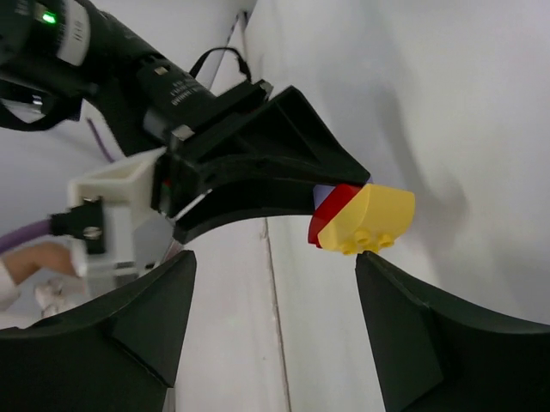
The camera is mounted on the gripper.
> Estimate the camera's range to the yellow brick near (378, 215). Measure in m.
Around 0.185 meters.
> checking depth order, point (182, 86) or point (263, 233) nearer the camera?
Point (182, 86).
> How far away does point (368, 294) sit from the point where this was shot (m)?
Around 0.131 meters.
> distance camera point (143, 290)
Measure in m.
Around 0.097 meters.
